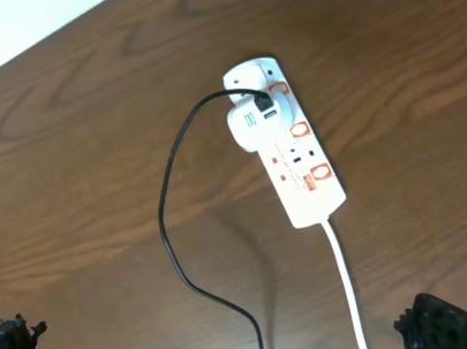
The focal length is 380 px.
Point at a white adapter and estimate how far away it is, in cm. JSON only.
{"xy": [270, 124], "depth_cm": 40.1}
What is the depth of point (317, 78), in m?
0.45
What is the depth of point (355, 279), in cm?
41.1
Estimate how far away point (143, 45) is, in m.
0.52
